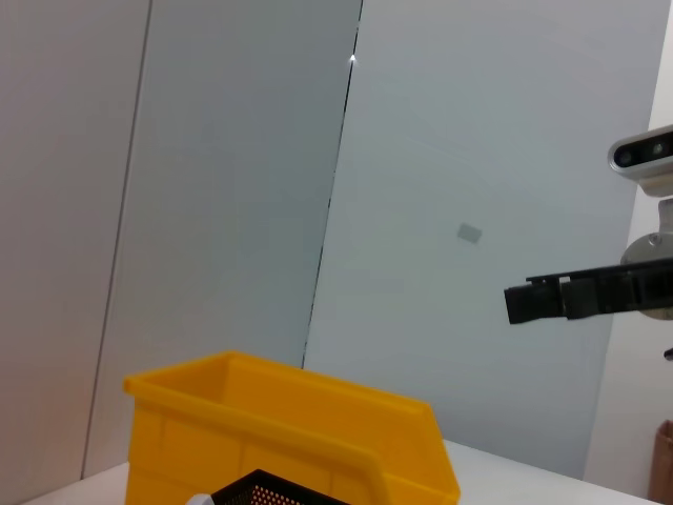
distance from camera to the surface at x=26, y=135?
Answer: 43.8 cm
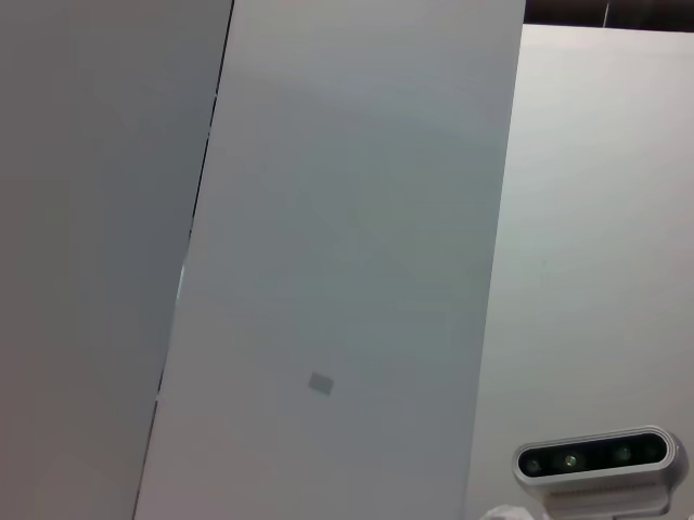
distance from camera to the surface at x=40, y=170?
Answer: 57.4 cm
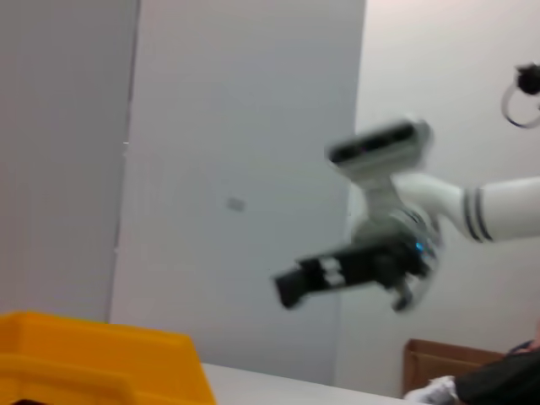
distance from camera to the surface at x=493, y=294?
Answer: 236.7 cm
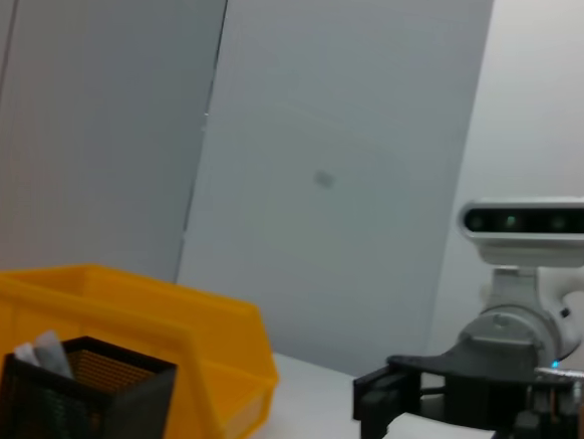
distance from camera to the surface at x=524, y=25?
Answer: 176.6 cm
